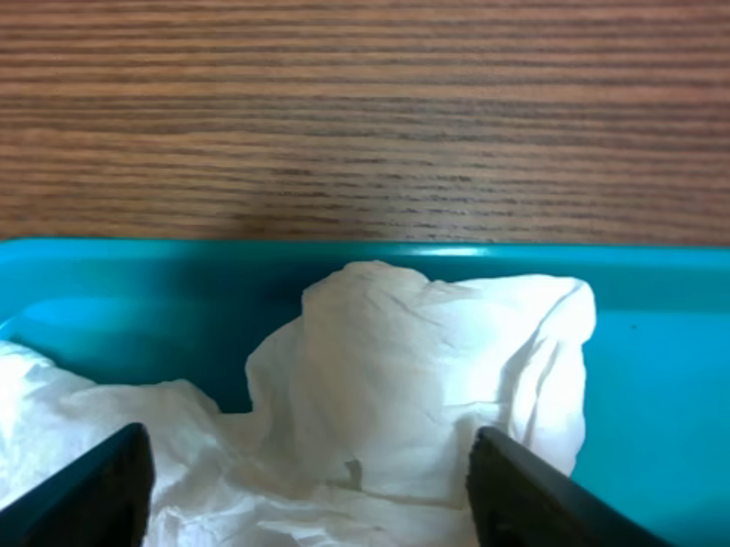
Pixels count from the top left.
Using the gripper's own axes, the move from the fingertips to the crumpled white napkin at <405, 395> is 2 cm to the right, 1 cm up and 1 cm forward.
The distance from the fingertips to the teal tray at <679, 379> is 10 cm.
